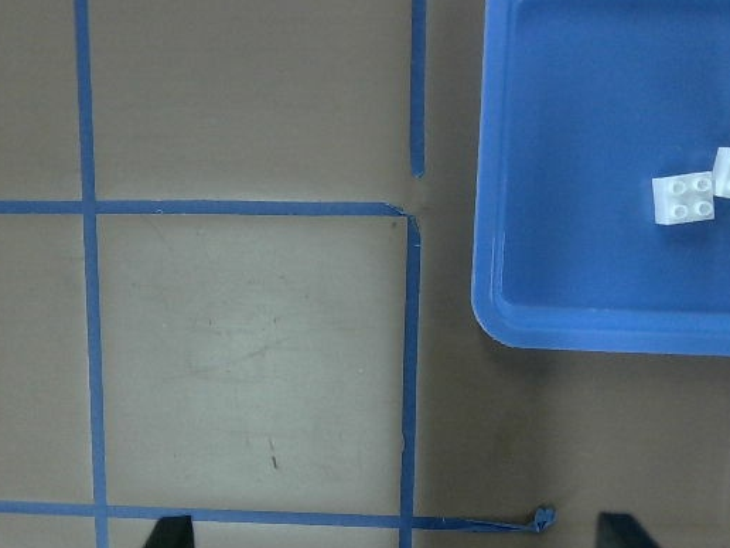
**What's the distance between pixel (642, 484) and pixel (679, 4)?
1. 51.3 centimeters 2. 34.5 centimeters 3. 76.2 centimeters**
2.

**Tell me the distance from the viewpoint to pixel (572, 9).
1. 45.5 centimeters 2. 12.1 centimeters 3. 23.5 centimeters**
1.

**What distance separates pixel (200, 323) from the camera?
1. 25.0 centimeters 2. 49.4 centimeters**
2.

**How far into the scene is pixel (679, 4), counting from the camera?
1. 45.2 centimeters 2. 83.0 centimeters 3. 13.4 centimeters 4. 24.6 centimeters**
1.

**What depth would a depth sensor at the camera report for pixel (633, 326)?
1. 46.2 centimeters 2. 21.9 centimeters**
1.

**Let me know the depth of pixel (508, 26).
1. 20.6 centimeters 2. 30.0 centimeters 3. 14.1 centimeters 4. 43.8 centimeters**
4.

